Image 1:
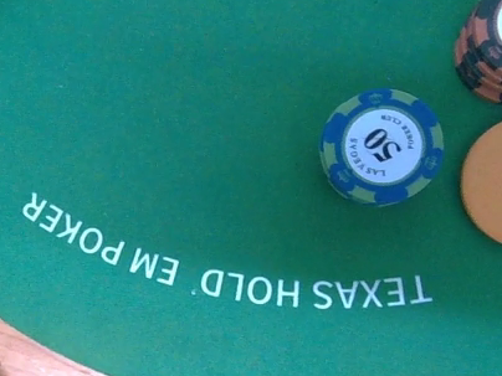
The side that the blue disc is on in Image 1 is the right.
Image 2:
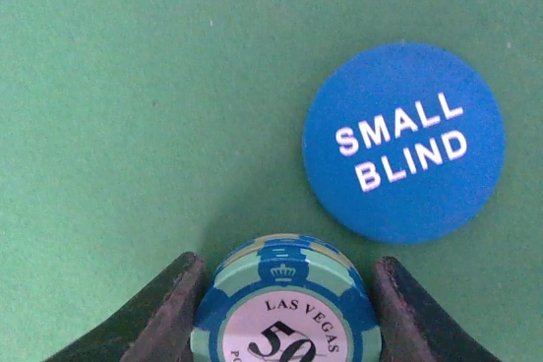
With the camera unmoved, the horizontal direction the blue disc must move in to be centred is left.
